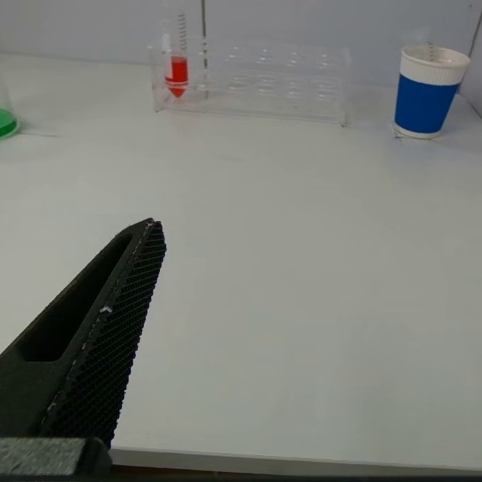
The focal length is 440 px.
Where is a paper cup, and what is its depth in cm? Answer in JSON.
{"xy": [433, 67], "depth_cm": 46.6}
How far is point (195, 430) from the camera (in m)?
0.22
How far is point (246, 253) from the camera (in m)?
0.33
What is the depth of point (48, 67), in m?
0.63
